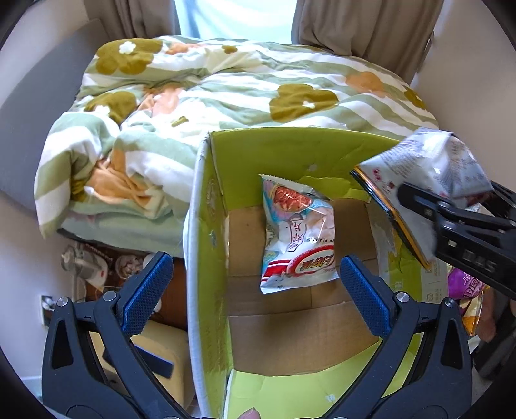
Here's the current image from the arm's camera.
Input: Hey, how wide's the red-and-white snack bag at pixel (x=300, y=255) in cm? No need to be exact.
Output: 7 centimeters
Input: Where along the depth axis is the red-and-white snack bag at pixel (x=300, y=255), counting from the camera in cm? No need to be exact.
Output: 18 centimeters
